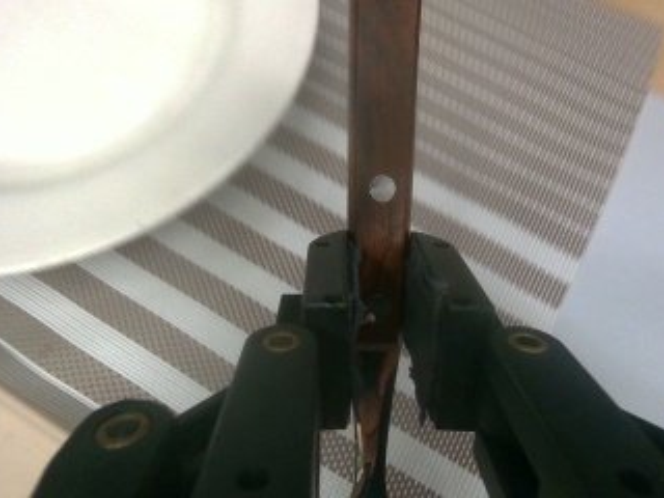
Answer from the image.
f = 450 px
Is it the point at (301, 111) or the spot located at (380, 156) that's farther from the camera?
the point at (301, 111)
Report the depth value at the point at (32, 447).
0.143 m
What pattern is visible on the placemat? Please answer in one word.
Striped
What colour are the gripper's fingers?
The gripper's fingers are black.
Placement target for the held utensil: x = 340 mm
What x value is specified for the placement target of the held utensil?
The specified x value is 340 mm.
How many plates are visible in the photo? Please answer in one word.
One
